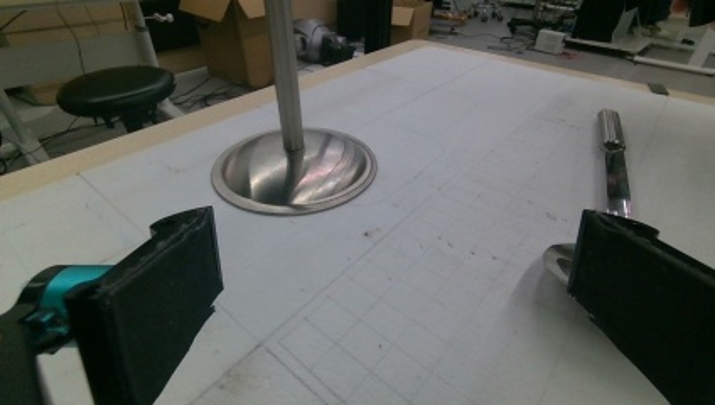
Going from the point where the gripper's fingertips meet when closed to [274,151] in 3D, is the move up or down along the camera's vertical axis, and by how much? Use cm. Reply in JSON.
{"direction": "up", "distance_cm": 5.6}

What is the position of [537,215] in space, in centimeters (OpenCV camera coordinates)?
(14.2, 1.0, 28.9)

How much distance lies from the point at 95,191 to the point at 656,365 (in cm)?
36.3

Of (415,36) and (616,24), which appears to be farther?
(616,24)

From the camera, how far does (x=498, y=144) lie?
38.1 cm

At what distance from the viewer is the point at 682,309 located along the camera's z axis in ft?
0.199

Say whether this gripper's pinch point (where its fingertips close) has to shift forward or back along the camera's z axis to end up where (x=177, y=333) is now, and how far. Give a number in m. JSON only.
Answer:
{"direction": "back", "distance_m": 0.042}

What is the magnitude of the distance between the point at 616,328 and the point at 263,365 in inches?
6.38

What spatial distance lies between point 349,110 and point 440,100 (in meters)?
0.123

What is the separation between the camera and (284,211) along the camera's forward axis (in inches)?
11.11

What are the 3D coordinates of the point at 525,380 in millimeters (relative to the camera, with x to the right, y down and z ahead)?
(84, 89, 183)

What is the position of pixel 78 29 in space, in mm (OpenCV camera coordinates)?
(-1170, -725, 1521)

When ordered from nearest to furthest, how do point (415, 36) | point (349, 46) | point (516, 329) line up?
point (516, 329), point (349, 46), point (415, 36)

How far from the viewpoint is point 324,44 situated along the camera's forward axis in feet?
7.914

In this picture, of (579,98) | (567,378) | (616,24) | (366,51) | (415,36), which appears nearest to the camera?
(567,378)

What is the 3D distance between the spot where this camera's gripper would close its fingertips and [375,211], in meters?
0.175

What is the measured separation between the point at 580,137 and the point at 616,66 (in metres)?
2.965

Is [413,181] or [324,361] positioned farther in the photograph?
[413,181]

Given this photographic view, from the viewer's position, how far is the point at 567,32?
3118 millimetres

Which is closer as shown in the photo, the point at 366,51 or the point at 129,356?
the point at 129,356

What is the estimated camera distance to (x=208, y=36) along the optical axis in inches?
87.62

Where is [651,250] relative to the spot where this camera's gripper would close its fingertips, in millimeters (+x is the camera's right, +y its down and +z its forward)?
(43, 1, -48)

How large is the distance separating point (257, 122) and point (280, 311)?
0.261 metres

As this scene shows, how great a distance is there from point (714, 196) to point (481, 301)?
0.259 m

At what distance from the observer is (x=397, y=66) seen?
23.07 inches

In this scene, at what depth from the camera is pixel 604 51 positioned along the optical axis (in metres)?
2.975

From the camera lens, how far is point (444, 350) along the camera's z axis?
0.641 feet
